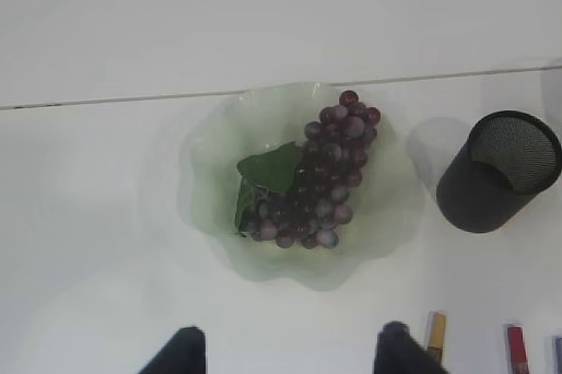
**Question:** What's the physical length of the pen holder? No need to be exact. Reply in plain English.
**Answer:** The longest visible dimension of the pen holder is 0.12 metres.

**Question:** depth of the plate
No need to be exact. Reply in plain English.
**Answer:** Seen from the camera, the plate lies at a depth of 0.52 metres.

**Question:** the pen holder, width
No need to be exact. Reply in plain English.
**Answer:** The span of the pen holder from edge to edge is 0.08 metres.

**Question:** distance from the plate seen at (202, 184) to the pen holder seen at (499, 171)? No need to be exact. Reply in plain English.
**Answer:** The distance of the plate from the pen holder is about 0.31 metres.

